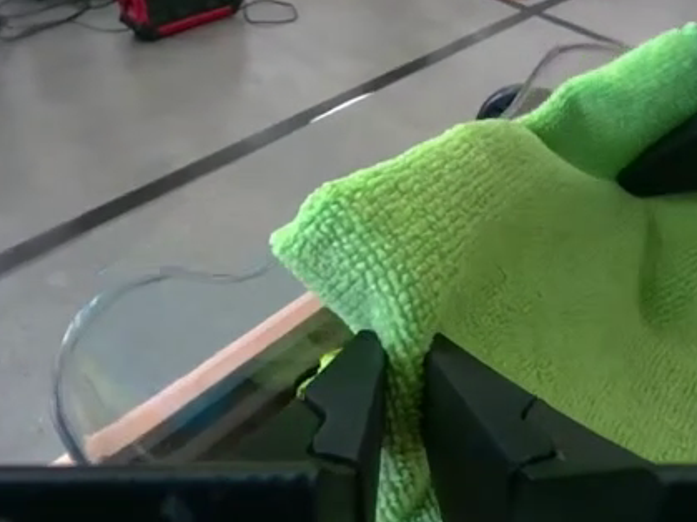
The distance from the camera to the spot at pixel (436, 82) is 213 cm.
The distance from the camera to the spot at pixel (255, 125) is 185 cm.
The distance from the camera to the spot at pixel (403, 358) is 10 cm.
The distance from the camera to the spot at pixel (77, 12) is 235 cm.
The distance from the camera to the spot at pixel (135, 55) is 213 cm.
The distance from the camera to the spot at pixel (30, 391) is 114 cm.
